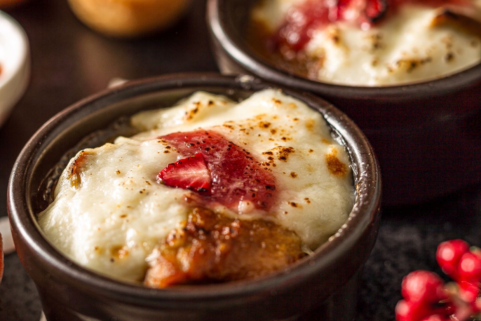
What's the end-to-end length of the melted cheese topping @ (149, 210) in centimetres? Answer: 9.8
